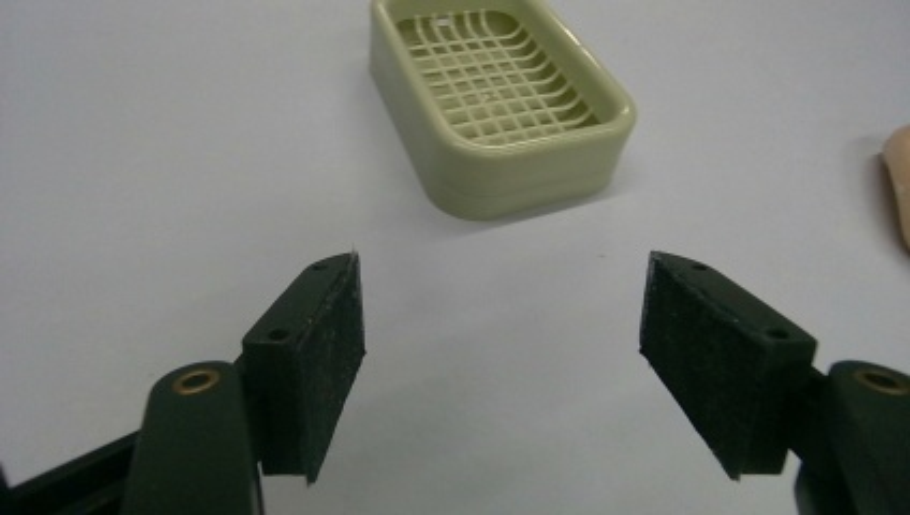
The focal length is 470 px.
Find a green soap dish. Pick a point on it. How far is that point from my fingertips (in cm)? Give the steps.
Where the fingertips would meet: at (494, 288), depth ≈ 11.4 cm
Green soap dish: at (514, 112), depth ≈ 20.3 cm
Ahead = object depth - fingertip depth = 20.3 - 11.4 = 8.9 cm
Right of the fingertips ≈ 1.6 cm
Down from the fingertips ≈ -7.1 cm
Straight-line distance = sqrt(ahead^2 + right^2 + down^2) = sqrt(8.9^2 + 1.6^2 + (-7.1)^2) = 11.5 cm
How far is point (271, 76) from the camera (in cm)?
22.3
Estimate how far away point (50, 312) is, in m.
0.147
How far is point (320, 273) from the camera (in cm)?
9.0
